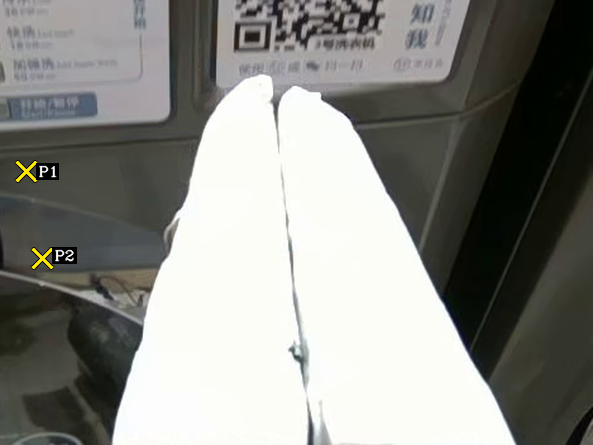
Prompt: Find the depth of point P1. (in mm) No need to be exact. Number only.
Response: 344

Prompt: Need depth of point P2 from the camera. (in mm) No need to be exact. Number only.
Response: 409

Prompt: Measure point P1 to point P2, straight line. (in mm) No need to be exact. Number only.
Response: 78

